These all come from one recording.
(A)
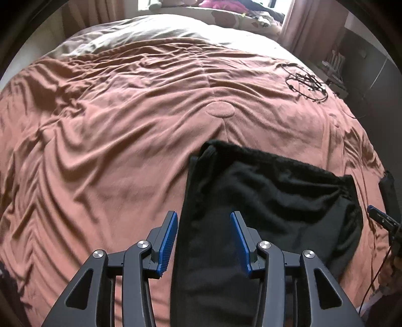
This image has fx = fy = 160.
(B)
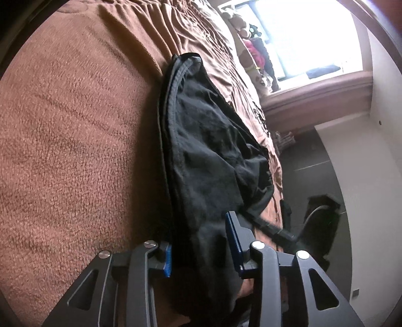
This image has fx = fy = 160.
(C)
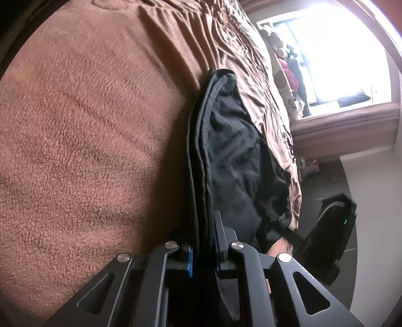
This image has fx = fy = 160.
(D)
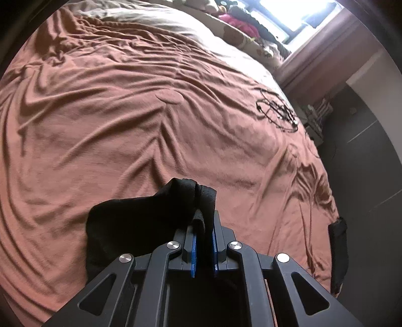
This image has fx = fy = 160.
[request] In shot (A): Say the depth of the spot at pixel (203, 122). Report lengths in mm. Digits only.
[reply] 253
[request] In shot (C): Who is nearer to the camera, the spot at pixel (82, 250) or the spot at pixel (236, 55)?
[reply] spot at pixel (82, 250)
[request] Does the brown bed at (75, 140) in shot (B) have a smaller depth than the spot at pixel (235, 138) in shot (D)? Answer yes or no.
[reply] Yes
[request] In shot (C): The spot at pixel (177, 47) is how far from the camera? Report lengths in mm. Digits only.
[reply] 162
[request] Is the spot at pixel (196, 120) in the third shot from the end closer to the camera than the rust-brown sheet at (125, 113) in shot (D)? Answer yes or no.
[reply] Yes
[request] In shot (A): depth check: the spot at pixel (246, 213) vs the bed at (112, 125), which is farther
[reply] bed at (112, 125)
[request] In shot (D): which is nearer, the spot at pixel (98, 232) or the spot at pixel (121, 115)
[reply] spot at pixel (98, 232)
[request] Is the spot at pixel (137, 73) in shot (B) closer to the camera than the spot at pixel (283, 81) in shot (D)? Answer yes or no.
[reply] Yes
